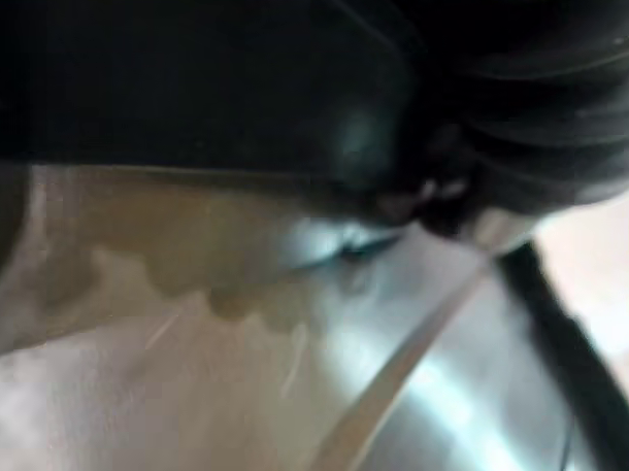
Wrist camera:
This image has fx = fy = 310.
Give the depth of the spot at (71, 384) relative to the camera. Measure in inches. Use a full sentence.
Along the camera's viewing axis, the spot at (71, 384) is 3.1 in out.

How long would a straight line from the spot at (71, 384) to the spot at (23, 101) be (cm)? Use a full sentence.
The distance separating the spot at (71, 384) and the spot at (23, 101) is roughly 6.9 cm.

